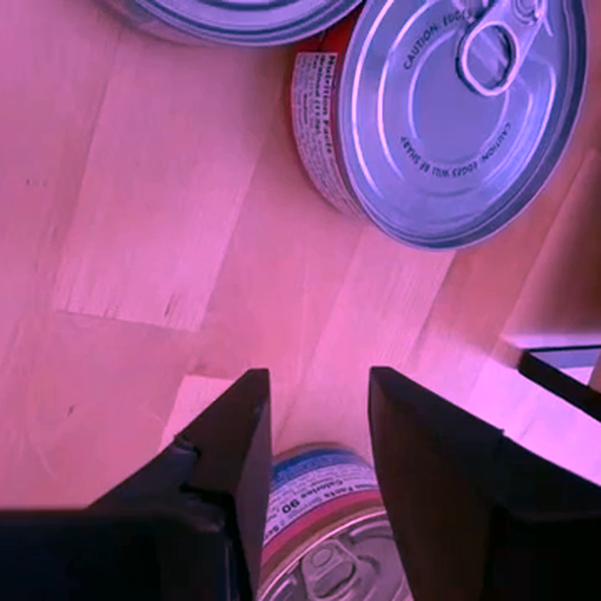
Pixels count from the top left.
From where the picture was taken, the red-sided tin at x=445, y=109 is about 5.9 inches away.
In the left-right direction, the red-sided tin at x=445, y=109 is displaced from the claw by 1.5 inches right.
